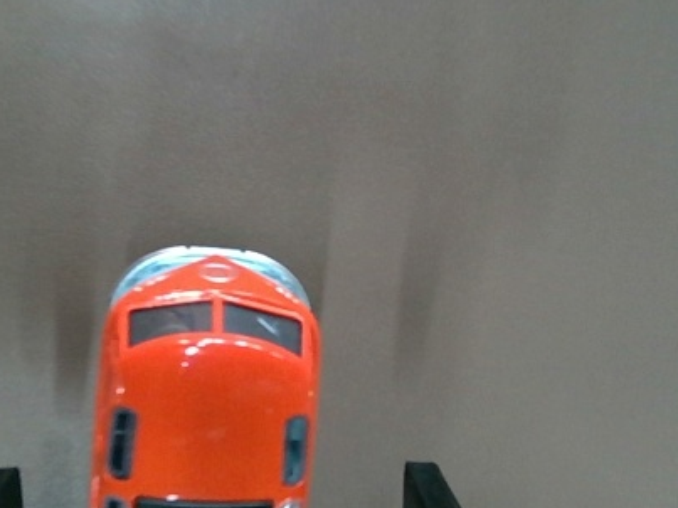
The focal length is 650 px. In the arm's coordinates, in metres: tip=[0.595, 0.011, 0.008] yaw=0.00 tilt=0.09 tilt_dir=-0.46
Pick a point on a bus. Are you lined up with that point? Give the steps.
Bus: pixel (206, 409)
Spot straight below the gripper: (216, 479)
Error right in the image ≈ -0.001 m
Error up in the image ≈ 0.033 m
Image right, in the arm's axes = (cos(yaw), sin(yaw)) = (cos(0.00), sin(0.00)) = (1.000, 0.000)
Image up, in the arm's axes = (-sin(yaw), cos(yaw)) = (0.000, 1.000)
Move = error right * image right + error up * image up = -0.001 * (1.000, 0.000) + 0.033 * (0.000, 1.000) = (-0.001, 0.033) m
New position = tip + move = (0.595, 0.011) + (-0.001, 0.033) = (0.594, 0.044) m
Length of the move = sqrt((-0.001)^2 + 0.033^2) = 0.033 m
Lined up (within 0.02 m)? 0.033 >= 0.02, so no
